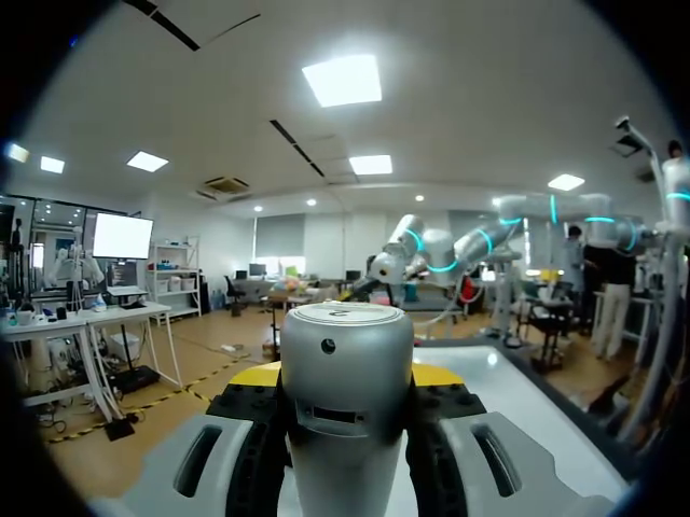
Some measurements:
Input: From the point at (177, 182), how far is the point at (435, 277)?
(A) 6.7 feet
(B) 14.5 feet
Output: B
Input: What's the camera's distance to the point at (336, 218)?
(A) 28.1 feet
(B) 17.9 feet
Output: B
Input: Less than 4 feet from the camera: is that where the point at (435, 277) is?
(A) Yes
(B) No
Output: A
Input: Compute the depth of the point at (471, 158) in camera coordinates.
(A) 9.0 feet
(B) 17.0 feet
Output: A
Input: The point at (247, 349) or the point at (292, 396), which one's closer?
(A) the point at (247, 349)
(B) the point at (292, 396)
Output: B
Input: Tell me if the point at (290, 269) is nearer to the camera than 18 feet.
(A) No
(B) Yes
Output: B
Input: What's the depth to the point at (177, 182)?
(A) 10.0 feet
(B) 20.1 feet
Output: A
